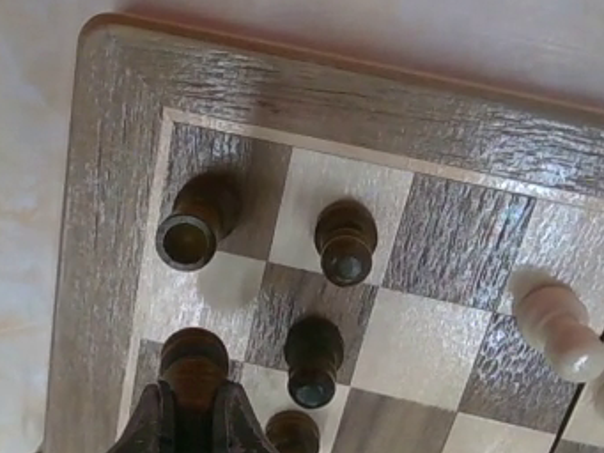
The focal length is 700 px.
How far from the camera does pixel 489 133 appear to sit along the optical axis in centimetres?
17.1

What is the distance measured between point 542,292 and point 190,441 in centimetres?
10.8

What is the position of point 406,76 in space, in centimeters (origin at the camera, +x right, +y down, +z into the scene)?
(2.4, -3.4, 17.0)

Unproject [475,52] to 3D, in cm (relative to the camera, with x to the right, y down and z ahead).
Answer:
(4.4, -4.4, 19.1)

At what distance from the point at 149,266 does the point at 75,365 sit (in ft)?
0.13

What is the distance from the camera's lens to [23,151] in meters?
0.20

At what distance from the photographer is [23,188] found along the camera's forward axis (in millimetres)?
204

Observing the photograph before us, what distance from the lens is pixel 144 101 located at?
0.563 ft

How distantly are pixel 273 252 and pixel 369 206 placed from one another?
0.03 meters

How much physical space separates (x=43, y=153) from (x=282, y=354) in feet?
0.30

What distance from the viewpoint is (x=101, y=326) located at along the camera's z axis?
7.46 inches

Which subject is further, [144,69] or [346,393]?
[346,393]

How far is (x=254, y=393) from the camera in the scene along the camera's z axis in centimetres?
19.3

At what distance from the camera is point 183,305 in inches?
7.35

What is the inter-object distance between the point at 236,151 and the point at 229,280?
3.4cm

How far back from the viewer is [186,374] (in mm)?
143

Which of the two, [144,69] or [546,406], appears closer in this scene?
[144,69]

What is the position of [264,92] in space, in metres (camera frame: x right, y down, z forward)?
(-0.009, -0.032, 0.170)

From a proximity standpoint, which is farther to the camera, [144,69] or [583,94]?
[583,94]

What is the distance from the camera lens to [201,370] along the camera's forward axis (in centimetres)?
14.5

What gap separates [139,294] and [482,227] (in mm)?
91
